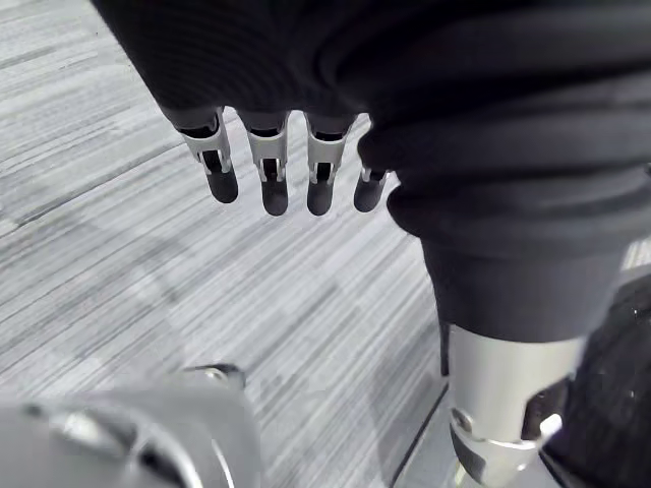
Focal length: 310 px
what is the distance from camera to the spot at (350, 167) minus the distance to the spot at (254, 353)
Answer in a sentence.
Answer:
Compared with the spot at (254, 353), the spot at (350, 167) is farther from the lens by 23.8 centimeters.
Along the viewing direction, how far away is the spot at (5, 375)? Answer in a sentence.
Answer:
Seen from the camera, the spot at (5, 375) lies at a depth of 41.6 centimeters.
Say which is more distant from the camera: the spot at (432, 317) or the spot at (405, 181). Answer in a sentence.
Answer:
Of the pair the spot at (432, 317) and the spot at (405, 181), the one farther out is the spot at (432, 317).
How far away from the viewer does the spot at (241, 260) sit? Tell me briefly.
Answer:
The spot at (241, 260) sits 59.9 centimeters from the camera.
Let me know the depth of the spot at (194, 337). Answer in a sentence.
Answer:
The picture puts the spot at (194, 337) at a depth of 52.3 centimeters.
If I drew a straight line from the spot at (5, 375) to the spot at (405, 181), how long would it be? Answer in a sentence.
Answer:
The vector from the spot at (5, 375) to the spot at (405, 181) has a length of 61.4 centimeters.
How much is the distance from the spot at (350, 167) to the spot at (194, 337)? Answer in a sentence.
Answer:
The direct distance between the spot at (350, 167) and the spot at (194, 337) works out to 53.0 centimeters.
